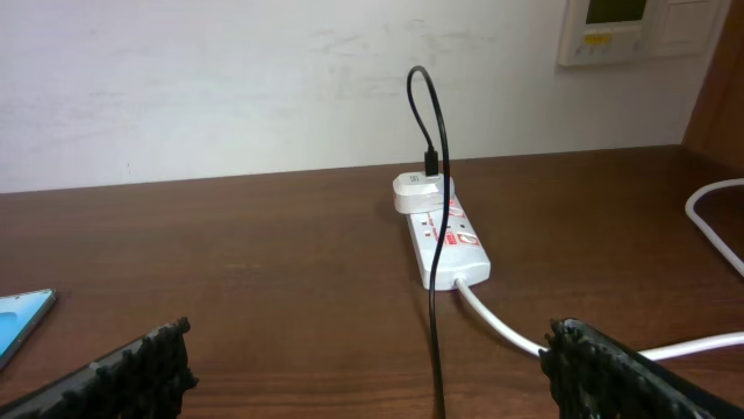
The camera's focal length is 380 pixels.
Q1. Which edge of the image, right or left, should be trimmed inward to remove the phone while keeping the white adapter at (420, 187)?
A1. Left

Q2. To slide the phone toward the white adapter, which way should I push it, left or right, from the camera's view?
A2. Right

